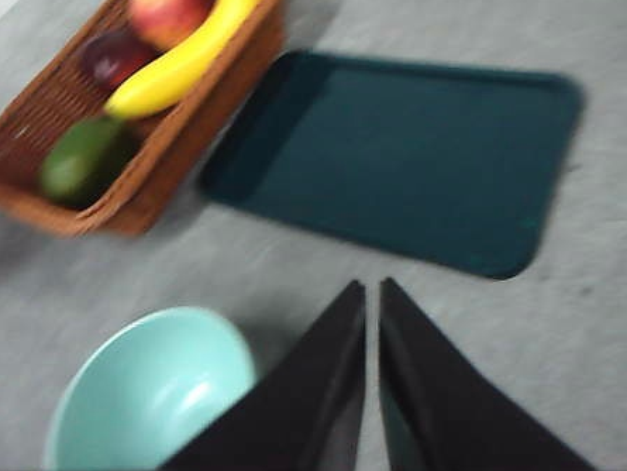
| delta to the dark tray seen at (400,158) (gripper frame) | 0.022 m to the right / 0.099 m down / 0.314 m forward. |
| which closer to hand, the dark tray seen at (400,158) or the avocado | The dark tray. |
